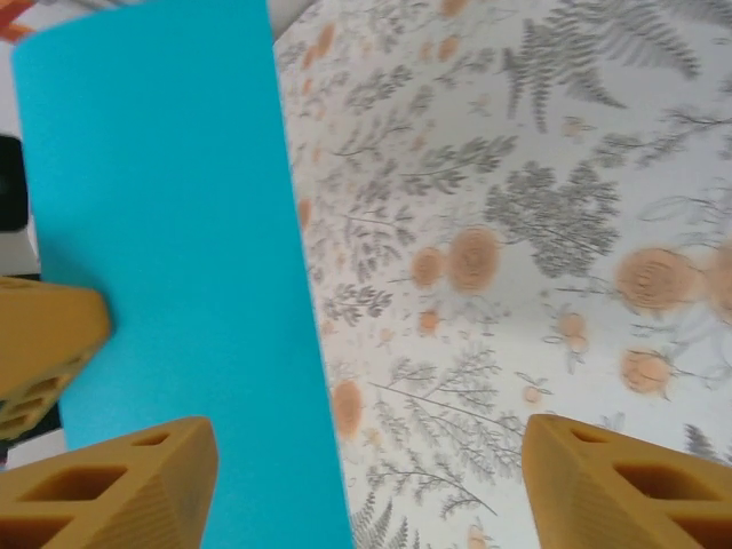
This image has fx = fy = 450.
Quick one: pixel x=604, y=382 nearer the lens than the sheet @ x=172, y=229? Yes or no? No.
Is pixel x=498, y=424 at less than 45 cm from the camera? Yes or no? Yes.
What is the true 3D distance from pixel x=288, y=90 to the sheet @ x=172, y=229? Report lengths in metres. 0.508
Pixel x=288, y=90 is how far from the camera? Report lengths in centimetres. 58.5
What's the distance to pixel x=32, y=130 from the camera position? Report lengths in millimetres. 143
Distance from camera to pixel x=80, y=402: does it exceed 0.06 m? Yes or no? Yes.
